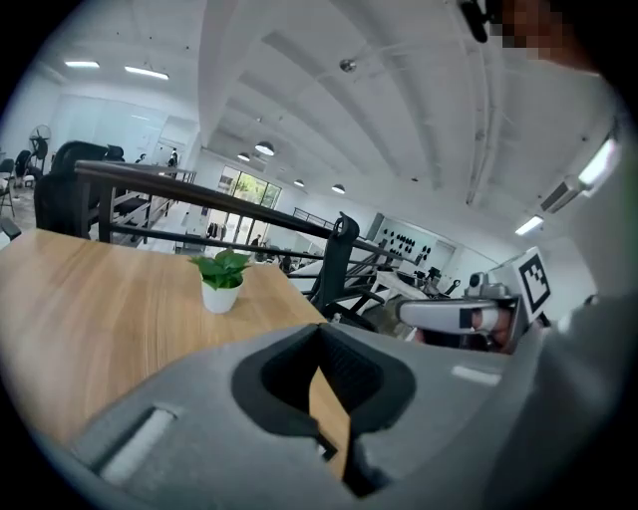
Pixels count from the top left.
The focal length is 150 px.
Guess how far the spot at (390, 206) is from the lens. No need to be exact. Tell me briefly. About 17 ft.
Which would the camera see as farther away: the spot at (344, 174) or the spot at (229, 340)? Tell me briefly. The spot at (344, 174), it's more distant.
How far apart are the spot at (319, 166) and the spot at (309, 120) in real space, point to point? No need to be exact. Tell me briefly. They're about 10 ft apart.
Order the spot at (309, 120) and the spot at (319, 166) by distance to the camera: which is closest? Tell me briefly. Going with the spot at (309, 120).
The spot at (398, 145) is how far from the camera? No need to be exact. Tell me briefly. I'd say 11 ft.
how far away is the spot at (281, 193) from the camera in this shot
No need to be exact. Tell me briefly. I'd say 24 ft.
